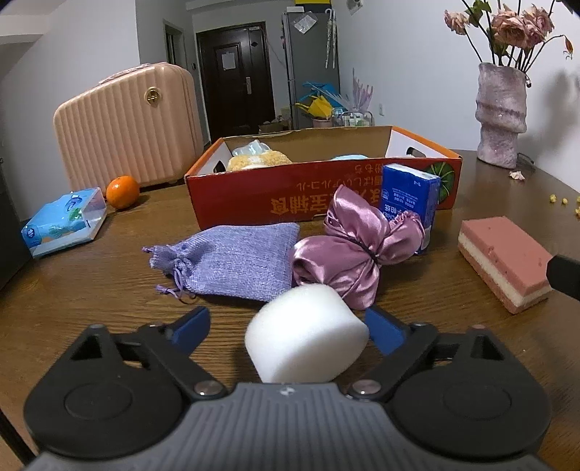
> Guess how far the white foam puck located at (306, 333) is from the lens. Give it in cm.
11.3
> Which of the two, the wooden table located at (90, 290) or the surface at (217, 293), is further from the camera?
wooden table located at (90, 290)
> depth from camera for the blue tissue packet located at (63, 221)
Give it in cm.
29.4
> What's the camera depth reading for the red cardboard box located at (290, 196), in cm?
28.9
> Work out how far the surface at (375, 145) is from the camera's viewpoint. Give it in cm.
48.0
